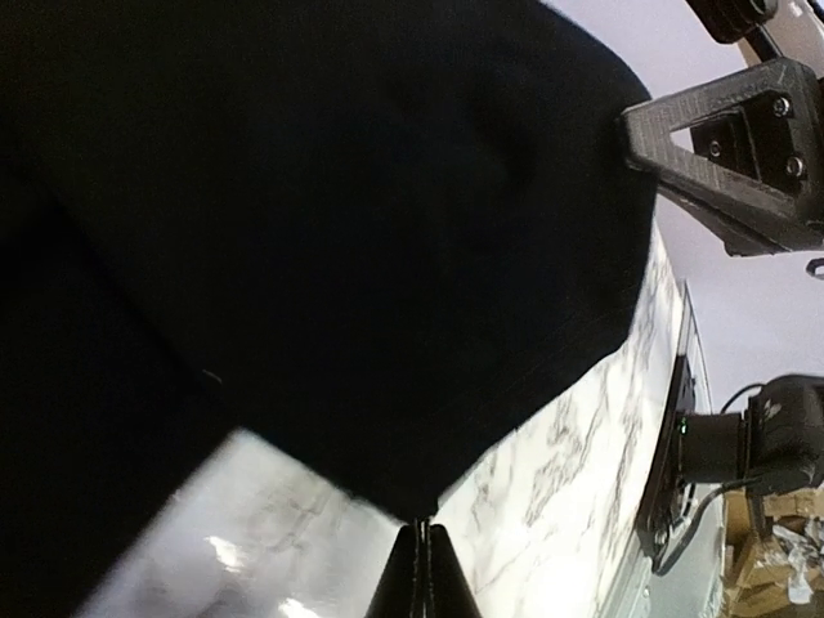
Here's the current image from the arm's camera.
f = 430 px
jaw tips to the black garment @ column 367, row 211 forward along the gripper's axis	5.6 centimeters
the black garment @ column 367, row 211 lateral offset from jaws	left 1.6 centimeters
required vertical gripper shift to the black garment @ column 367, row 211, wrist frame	up 6.5 centimeters
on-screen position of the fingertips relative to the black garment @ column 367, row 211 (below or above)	below
